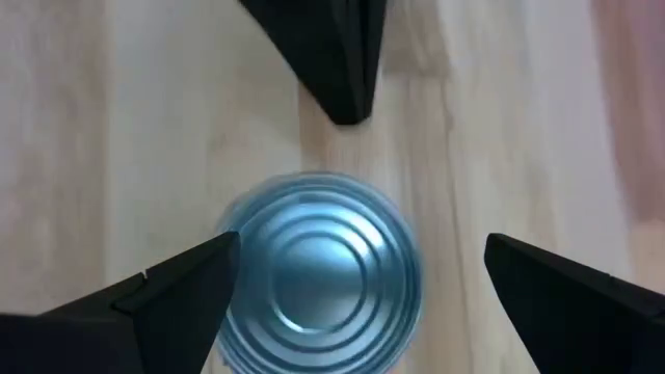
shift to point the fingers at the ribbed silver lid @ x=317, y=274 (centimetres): 2 to the left; 2 down
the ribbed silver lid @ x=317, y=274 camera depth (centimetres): 13
